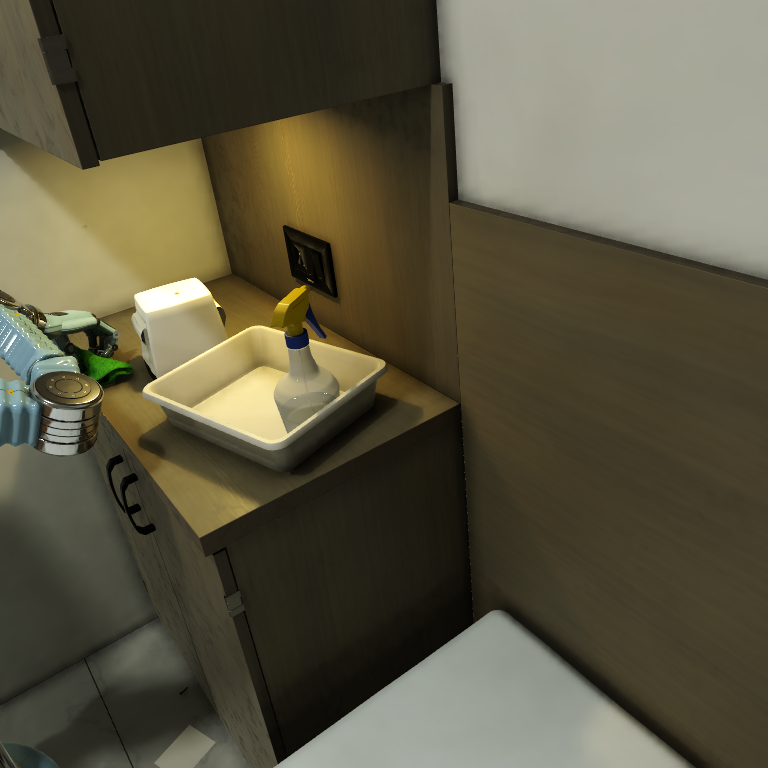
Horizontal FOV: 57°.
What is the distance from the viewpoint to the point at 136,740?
169.5cm

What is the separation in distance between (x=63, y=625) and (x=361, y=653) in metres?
1.010

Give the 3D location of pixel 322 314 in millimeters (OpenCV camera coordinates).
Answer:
(-124, -141, 1440)

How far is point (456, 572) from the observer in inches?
52.10

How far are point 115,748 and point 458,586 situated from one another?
972mm

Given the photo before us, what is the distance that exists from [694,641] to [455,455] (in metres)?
0.449

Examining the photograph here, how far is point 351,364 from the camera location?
118.5 cm

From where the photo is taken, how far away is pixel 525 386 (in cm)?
100.0

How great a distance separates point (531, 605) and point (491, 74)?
32.99 inches

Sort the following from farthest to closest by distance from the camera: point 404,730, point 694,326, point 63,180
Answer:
point 63,180 > point 404,730 > point 694,326

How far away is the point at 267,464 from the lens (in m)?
1.047

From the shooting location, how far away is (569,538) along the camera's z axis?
3.451 feet

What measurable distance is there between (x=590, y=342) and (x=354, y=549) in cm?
50.8

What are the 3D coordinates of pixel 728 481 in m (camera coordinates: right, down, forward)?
(0.376, 0.106, 0.778)

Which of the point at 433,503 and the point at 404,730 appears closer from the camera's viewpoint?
the point at 404,730

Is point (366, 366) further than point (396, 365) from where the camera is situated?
No

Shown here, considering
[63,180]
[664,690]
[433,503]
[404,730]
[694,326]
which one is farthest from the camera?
[63,180]

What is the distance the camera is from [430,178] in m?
0.996

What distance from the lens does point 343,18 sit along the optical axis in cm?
81.9

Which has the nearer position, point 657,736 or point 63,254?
point 657,736

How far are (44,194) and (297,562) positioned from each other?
948 millimetres

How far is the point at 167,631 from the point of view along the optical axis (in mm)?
1971

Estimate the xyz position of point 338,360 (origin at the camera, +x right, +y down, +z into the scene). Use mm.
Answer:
(-77, -40, 1201)
